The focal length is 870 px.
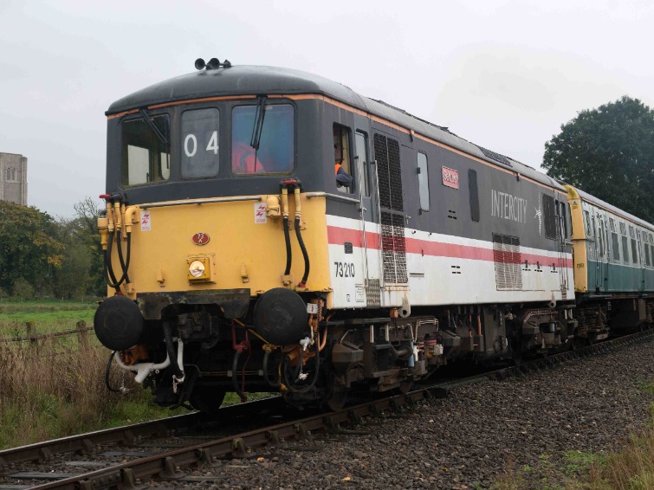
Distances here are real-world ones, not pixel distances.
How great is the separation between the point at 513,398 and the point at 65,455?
20.2ft

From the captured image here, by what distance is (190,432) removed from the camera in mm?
9283

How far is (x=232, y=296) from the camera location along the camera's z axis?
27.8ft

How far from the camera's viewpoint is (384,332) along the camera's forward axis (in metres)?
9.96

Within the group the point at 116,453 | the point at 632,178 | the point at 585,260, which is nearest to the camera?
the point at 116,453

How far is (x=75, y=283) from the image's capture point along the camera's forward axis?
7128cm

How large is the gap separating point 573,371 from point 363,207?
746cm

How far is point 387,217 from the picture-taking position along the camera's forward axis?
10.1 m

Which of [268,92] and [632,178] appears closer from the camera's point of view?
[268,92]

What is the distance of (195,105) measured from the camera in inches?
351

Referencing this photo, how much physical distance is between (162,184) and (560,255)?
36.1ft

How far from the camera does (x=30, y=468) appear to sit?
24.6ft

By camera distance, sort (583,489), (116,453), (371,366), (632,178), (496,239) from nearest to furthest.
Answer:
(583,489)
(116,453)
(371,366)
(496,239)
(632,178)

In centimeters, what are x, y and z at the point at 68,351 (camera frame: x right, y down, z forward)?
(-355, 146, 1178)

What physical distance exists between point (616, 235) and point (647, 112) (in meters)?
33.4

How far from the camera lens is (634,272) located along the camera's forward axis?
81.5 ft

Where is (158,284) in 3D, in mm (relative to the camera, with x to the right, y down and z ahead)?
(-1728, 403, 8822)

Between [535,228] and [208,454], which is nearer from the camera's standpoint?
[208,454]

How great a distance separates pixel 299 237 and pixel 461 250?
4.50m

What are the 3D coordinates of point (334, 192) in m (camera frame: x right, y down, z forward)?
(0.08, -0.53, 8.85)

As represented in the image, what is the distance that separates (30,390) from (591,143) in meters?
47.4

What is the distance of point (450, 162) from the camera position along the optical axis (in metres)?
12.4

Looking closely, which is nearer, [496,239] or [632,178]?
[496,239]
